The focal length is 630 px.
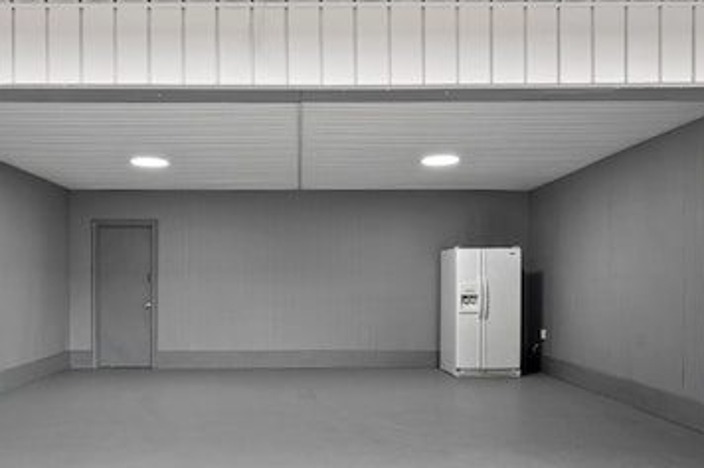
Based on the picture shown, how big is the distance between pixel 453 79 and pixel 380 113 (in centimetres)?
237

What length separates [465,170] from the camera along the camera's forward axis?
7.18m

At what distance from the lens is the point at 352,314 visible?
8558 millimetres

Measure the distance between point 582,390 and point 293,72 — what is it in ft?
18.5

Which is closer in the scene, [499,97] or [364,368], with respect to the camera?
[499,97]

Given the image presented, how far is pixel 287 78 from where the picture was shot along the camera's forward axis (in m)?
2.49

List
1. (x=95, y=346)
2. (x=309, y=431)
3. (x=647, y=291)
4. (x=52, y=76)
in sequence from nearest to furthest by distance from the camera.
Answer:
(x=52, y=76), (x=309, y=431), (x=647, y=291), (x=95, y=346)

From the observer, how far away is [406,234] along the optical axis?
8.69m

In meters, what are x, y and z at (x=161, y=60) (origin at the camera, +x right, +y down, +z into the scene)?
(-0.74, -0.66, 2.46)

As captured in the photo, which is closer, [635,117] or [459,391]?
[635,117]

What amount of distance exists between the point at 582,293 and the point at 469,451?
11.3ft

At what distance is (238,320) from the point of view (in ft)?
27.7

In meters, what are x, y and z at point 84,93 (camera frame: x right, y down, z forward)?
(-1.07, -0.55, 2.51)

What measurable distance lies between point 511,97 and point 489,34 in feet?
0.89

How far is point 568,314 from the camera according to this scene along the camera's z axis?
24.5 ft

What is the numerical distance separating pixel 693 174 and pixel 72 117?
16.0 feet

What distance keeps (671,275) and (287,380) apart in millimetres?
4176

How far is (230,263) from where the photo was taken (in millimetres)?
8509

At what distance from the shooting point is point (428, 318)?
8.61m

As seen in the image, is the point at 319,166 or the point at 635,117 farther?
the point at 319,166

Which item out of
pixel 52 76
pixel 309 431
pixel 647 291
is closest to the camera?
pixel 52 76

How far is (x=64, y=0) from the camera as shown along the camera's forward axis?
242 centimetres

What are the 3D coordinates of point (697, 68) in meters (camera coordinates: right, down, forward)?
(1.31, -0.62, 2.55)
